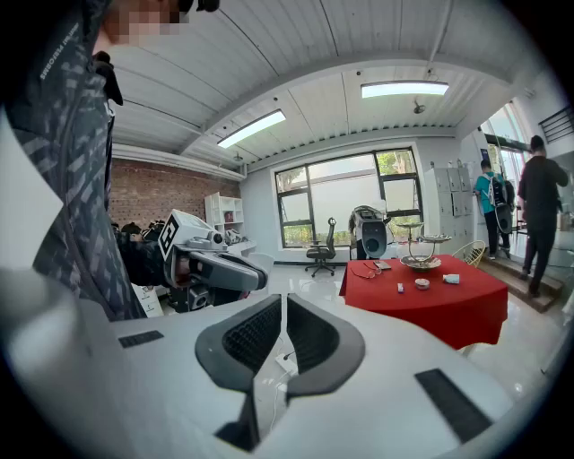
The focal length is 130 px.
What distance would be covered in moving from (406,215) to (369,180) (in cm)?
119.9

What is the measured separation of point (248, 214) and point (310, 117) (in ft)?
9.699

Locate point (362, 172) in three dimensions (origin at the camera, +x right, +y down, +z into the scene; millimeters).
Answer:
(1838, -1341, 2885)

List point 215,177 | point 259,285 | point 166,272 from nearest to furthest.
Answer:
point 259,285, point 166,272, point 215,177

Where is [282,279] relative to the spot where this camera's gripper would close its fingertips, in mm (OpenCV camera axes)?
(-63, 1009, 2613)

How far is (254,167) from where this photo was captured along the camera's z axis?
3.642 meters

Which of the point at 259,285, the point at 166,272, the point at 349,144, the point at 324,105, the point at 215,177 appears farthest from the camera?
the point at 215,177

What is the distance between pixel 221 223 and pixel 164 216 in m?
1.276

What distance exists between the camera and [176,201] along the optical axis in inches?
91.53

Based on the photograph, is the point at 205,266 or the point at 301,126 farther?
the point at 301,126

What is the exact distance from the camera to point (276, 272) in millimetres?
3146

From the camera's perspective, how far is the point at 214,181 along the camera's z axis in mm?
3223

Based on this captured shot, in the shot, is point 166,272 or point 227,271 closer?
point 227,271

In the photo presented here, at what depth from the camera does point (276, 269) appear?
3.330 m

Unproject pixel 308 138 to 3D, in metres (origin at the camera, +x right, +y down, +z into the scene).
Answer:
(0.490, -2.024, 2.719)

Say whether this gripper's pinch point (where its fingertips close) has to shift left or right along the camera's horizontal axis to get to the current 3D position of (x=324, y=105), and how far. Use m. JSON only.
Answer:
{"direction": "right", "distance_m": 0.617}

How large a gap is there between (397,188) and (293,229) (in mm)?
2848

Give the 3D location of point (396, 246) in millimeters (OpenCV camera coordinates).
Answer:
(2244, 364, 2302)

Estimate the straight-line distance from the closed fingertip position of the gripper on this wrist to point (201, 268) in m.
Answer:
0.116

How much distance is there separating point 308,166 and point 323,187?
71.0 centimetres

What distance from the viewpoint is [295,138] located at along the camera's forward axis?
2.687 m

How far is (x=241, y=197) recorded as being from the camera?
405.1 centimetres

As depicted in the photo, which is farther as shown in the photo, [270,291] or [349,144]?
[349,144]

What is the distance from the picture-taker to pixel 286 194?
12.330 feet

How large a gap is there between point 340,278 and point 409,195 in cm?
250.2

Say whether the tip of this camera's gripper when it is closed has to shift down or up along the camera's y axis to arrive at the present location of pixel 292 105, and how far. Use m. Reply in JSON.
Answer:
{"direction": "up", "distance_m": 1.976}

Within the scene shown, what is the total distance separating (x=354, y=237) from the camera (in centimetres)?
189.1
